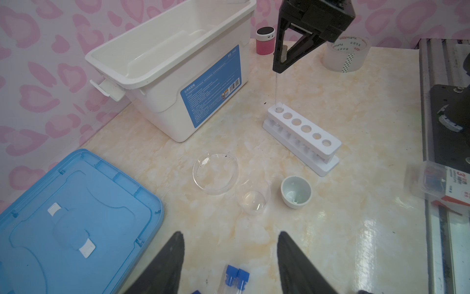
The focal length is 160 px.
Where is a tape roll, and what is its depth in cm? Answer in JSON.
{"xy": [347, 54], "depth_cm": 40.1}
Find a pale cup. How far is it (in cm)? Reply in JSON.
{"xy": [296, 191], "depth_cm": 26.7}
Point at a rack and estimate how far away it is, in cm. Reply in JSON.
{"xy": [302, 130], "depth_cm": 29.9}
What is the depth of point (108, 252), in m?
0.273
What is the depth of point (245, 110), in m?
0.417
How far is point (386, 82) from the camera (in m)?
0.388
